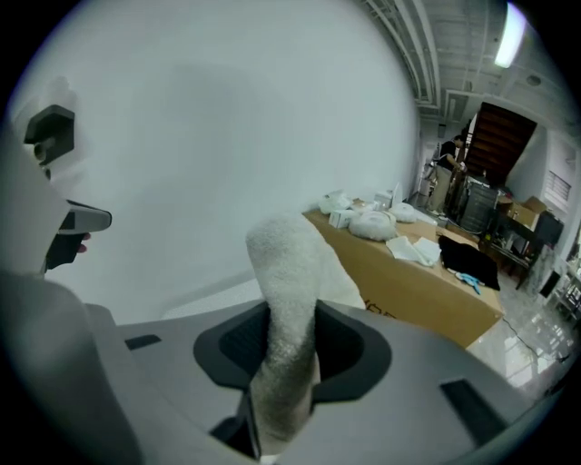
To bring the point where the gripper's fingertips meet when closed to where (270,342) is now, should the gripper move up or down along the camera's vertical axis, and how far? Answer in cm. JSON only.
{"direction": "down", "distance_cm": 2.9}

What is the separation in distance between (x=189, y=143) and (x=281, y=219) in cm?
38.0

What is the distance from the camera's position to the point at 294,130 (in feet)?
1.476

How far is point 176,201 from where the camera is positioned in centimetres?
31.1

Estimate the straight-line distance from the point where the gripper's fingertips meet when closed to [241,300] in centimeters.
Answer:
34.0

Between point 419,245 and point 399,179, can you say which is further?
point 399,179

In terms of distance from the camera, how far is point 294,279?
100 millimetres

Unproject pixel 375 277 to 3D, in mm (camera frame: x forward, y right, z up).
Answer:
(386, 262, -143)

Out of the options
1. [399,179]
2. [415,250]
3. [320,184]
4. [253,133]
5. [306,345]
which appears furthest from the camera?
[399,179]

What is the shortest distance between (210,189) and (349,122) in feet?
2.591

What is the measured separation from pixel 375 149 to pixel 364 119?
28.9 cm

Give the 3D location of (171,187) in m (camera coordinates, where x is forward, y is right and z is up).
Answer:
(0.288, -0.329, 0.122)

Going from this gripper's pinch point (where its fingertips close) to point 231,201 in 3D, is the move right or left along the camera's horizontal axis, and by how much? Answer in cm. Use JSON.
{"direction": "left", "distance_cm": 19.4}

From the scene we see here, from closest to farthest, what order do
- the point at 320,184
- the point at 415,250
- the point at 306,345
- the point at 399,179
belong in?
the point at 306,345, the point at 415,250, the point at 320,184, the point at 399,179

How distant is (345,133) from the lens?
623mm

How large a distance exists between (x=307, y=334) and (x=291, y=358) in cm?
2.1

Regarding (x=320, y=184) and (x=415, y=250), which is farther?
(x=320, y=184)

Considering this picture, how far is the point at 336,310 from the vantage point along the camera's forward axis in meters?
0.081

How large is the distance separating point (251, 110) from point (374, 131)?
96.1 cm

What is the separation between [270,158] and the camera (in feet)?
1.444

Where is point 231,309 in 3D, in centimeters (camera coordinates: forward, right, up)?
(7.8, -4.0, -5.0)

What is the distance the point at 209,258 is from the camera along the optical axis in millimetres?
435

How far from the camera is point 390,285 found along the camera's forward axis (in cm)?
34.7

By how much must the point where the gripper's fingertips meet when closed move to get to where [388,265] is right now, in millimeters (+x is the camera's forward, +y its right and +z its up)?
(236, 285, -43)

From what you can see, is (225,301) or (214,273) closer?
(225,301)

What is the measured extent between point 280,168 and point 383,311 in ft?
2.064

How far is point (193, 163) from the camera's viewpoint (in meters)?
0.302
